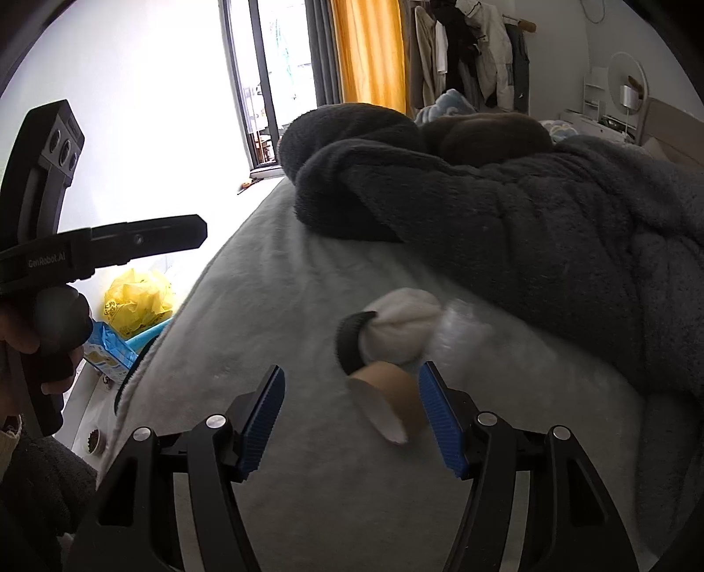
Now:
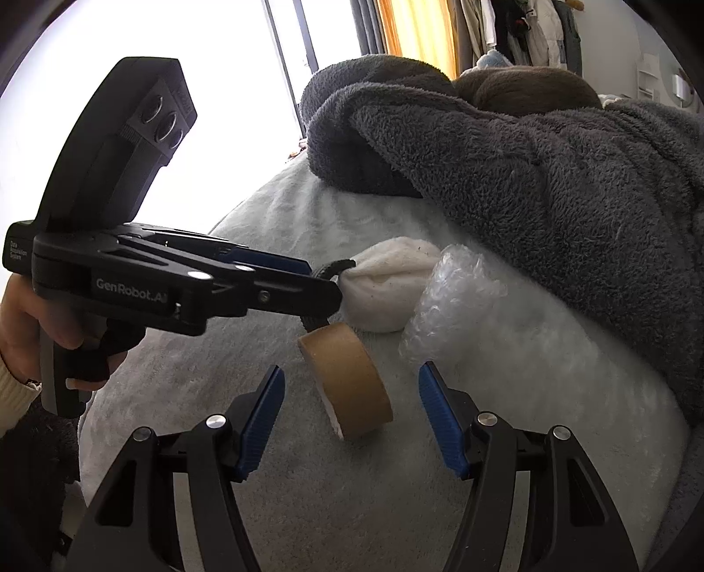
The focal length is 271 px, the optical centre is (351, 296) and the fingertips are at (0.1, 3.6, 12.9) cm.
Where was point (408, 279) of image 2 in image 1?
[421, 324]
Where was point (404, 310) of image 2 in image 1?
[417, 346]
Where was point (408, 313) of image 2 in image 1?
[420, 348]
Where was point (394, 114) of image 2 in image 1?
[384, 174]
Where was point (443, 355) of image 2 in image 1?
[449, 376]
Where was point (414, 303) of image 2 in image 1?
[425, 341]
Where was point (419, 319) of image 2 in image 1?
[432, 354]
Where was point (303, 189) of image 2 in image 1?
[290, 236]
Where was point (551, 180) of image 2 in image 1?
[514, 230]
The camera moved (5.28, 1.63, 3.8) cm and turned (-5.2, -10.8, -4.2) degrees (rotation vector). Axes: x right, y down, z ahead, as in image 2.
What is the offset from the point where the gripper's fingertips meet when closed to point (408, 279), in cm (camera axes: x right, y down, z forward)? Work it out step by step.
In image 1: (421, 324)
Lens distortion: small
Corrected for the turn = (421, 324) rotated by (5.2, 10.8, 4.2) degrees = (477, 308)
Disparity in x = 477 − 408 = 69 px
Pixels from centre = 477 − 351 = 126 px
Depth = (focal length × move right − pixels from centre × move ahead) ÷ disparity = (271 × 5.28 − 126 × 3.8) ÷ 69 = (1430.88 − 478.8) ÷ 69 = 952.08 ÷ 69 = 13.8 cm
Right of the camera = (x − centre x) × depth ÷ focal length = (408 − 351) × 13.8 ÷ 271 = 2.9 cm
Down from the camera = (y − centre y) × depth ÷ focal length = (279 − 296) × 13.8 ÷ 271 = -0.9 cm
Offset = (right, down, depth) − fingertips = (2.9, -0.9, 13.8) − (0.1, 3.6, 12.9) = (2.8, -4.5, 0.9) cm
Between the fingers? no
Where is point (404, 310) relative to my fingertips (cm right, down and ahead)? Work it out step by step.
In image 1: (417, 346)
Lens distortion: small
Corrected for the turn = (417, 346) rotated by (5.2, 10.8, 4.2) degrees = (470, 330)
Disparity in x = 470 − 404 = 66 px
Pixels from centre = 470 − 351 = 119 px
Depth = (focal length × move right − pixels from centre × move ahead) ÷ disparity = (271 × 5.28 − 119 × 3.8) ÷ 66 = (1430.88 − 452.2) ÷ 66 = 978.68 ÷ 66 = 14.8 cm
Right of the camera = (x − centre x) × depth ÷ focal length = (404 − 351) × 14.8 ÷ 271 = 2.9 cm
Down from the camera = (y − centre y) × depth ÷ focal length = (310 − 296) × 14.8 ÷ 271 = 0.8 cm
Offset = (right, down, depth) − fingertips = (2.9, 0.8, 14.8) − (0.1, 3.6, 12.9) = (2.8, -2.8, 1.9) cm
Between the fingers? no
